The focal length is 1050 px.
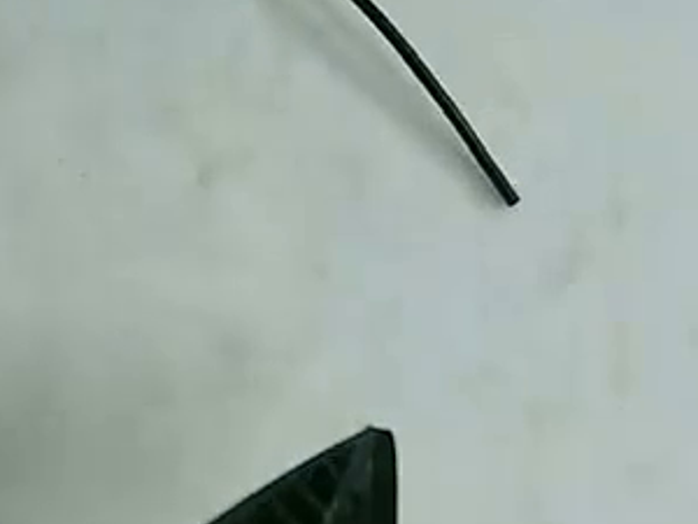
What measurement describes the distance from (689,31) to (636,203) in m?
0.062

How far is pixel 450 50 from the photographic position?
0.853 ft

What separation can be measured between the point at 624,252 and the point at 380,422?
0.257ft

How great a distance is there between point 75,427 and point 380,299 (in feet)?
0.220

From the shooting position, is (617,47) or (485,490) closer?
(485,490)

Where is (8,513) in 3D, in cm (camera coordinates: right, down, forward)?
(-6.0, 4.5, 19.1)

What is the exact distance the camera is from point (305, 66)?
0.807 feet

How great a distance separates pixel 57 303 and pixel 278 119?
0.064 m

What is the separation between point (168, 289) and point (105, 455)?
35mm

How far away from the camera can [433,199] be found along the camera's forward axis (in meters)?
0.241

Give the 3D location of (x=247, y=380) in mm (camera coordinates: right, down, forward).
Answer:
(-20, 24, 212)

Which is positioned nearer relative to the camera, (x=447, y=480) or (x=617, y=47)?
(x=447, y=480)

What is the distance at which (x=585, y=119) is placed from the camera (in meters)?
0.263

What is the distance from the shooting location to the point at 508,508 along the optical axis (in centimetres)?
21.5

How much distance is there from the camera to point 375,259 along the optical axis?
23.0 centimetres

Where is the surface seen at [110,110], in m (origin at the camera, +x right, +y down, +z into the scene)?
(-0.049, -0.031, 0.228)

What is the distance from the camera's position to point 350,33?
0.254 meters

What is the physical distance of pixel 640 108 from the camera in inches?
10.64

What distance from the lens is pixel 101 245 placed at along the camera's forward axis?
21.5 cm

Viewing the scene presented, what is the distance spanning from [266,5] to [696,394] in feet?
0.443
